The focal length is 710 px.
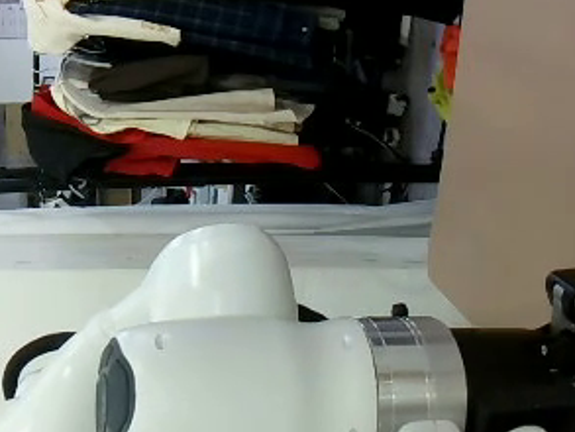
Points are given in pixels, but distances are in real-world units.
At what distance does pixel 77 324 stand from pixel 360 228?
967 millimetres

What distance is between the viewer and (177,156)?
1970mm

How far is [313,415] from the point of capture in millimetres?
317

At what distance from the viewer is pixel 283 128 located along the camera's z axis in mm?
1982

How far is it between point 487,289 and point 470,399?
540 millimetres

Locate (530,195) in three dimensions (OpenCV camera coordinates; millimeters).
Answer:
(270, -27, 763)

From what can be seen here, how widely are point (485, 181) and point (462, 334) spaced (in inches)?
20.84

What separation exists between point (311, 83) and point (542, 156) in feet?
4.148

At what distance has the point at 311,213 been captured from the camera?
2.383 m

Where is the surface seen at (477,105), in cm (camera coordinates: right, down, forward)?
(23.9, -14.2, 87.0)

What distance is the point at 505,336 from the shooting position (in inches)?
14.50

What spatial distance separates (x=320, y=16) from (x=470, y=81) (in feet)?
3.452

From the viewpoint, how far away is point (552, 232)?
0.721m

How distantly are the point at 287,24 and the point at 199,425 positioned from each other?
1621mm

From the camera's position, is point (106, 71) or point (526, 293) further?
point (106, 71)

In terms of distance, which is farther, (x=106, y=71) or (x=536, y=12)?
(x=106, y=71)

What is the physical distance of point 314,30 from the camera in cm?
184.9

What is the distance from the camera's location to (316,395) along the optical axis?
32.0 centimetres

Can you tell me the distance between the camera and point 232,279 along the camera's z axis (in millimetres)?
440

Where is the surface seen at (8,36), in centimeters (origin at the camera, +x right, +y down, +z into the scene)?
(-249.7, -170.4, 607.0)
